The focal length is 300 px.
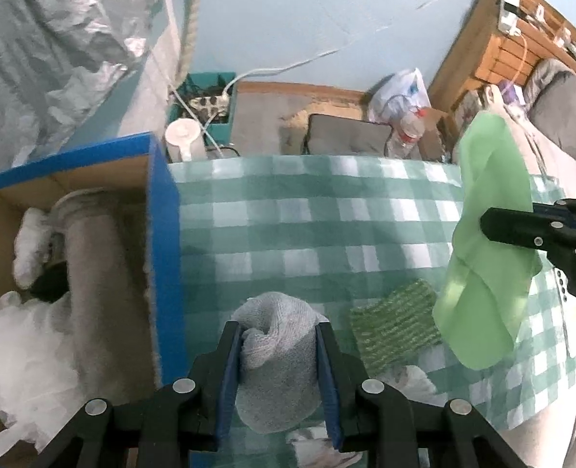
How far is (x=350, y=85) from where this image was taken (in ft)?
4.23

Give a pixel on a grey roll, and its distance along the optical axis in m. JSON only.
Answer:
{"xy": [93, 256], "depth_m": 0.200}

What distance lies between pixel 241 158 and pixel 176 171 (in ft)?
0.26

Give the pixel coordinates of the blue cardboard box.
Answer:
(164, 236)

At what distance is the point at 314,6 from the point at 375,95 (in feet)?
1.65

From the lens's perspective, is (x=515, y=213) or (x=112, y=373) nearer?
(x=515, y=213)

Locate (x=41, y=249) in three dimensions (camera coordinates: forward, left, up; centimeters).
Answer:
(24.8, 27.8, -1.2)

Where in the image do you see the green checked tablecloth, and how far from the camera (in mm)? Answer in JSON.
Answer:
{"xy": [302, 226], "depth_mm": 319}

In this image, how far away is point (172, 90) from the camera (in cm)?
103.8

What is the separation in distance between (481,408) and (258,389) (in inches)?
13.14

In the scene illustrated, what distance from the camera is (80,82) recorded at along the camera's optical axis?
34.5cm

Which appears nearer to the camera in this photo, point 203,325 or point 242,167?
point 203,325

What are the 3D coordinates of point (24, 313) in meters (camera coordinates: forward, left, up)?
(0.164, 0.216, -0.061)

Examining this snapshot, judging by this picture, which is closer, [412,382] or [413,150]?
[412,382]

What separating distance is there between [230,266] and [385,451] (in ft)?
0.84

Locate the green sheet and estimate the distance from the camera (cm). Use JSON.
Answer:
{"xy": [485, 256], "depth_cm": 13.9}

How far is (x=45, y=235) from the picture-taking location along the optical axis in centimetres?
25.3

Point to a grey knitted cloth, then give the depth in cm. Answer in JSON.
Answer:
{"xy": [278, 363], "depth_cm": 9.8}

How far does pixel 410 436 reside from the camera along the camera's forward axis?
0.05 metres

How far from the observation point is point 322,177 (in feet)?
1.13

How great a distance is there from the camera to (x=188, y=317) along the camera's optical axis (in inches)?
10.64

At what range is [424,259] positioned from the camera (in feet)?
1.06
